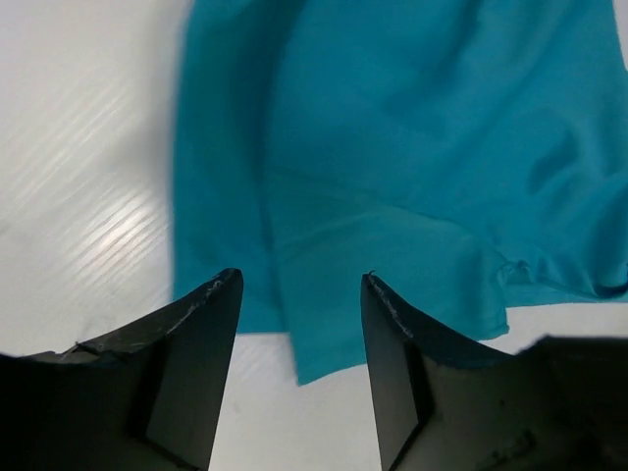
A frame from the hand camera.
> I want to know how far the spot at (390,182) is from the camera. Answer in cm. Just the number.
22.5
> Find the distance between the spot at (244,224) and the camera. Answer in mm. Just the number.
210
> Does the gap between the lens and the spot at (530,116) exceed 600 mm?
no
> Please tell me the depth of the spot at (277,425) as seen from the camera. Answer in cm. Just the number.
25.3
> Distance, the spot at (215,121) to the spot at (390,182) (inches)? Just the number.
4.0
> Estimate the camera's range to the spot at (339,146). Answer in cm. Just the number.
21.1
